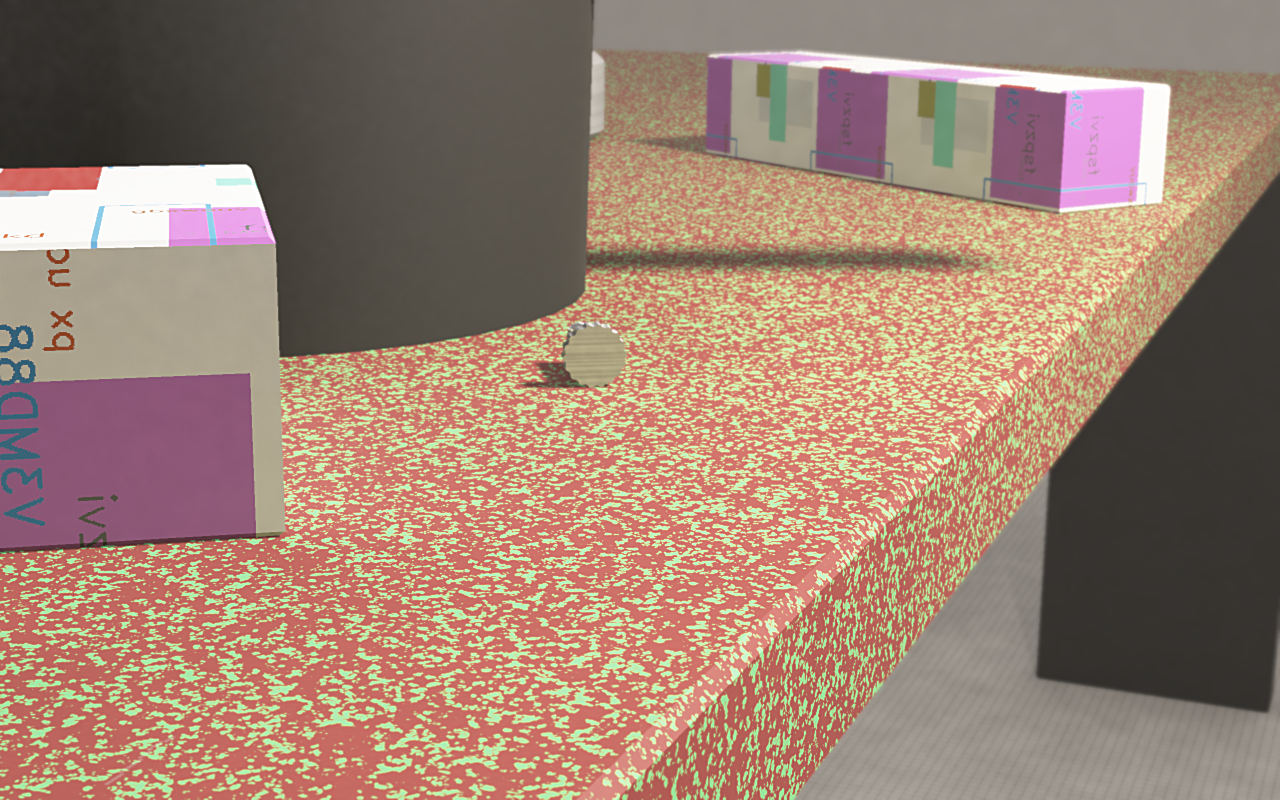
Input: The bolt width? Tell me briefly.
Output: The bolt measures 12 mm across.
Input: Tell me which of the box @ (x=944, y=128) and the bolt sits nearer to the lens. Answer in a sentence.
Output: Comparing the box @ (x=944, y=128) and the bolt, the smaller distance from the camera belongs to the bolt.
